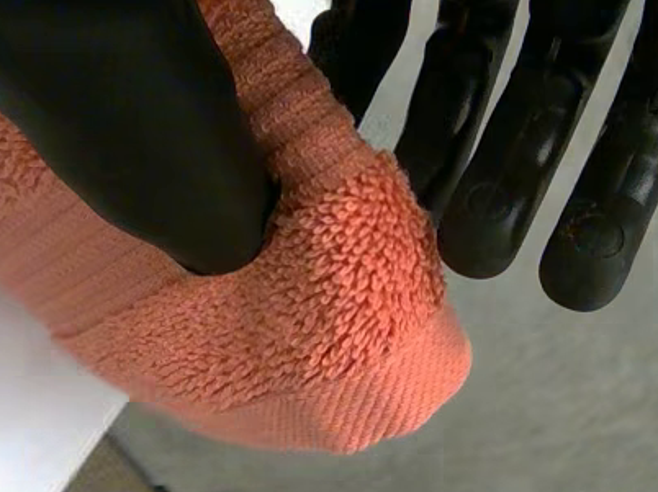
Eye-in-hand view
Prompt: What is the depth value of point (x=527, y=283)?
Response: Estimated at 71.6 centimeters.

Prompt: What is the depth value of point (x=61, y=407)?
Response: Estimated at 22.8 centimeters.

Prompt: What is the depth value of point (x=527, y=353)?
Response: Estimated at 76.7 centimeters.

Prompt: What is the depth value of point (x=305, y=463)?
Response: Estimated at 99.6 centimeters.

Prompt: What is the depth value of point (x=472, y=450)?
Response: Estimated at 88.1 centimeters.

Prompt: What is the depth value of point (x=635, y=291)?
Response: Estimated at 68.1 centimeters.

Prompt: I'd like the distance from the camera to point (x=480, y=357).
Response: 79.0 centimeters, roughly.

